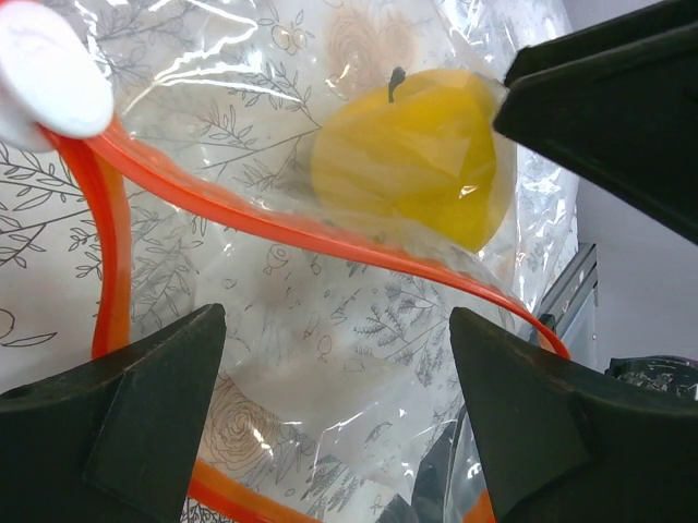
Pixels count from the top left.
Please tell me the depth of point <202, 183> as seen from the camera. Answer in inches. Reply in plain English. 5.8 inches or so.
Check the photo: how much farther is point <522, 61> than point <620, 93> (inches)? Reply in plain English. Looks like 2.1 inches.
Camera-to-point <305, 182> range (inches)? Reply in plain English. 7.2 inches.
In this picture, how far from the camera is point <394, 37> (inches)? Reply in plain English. I'd estimate 8.9 inches.
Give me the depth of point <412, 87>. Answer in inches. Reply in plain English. Roughly 5.9 inches.
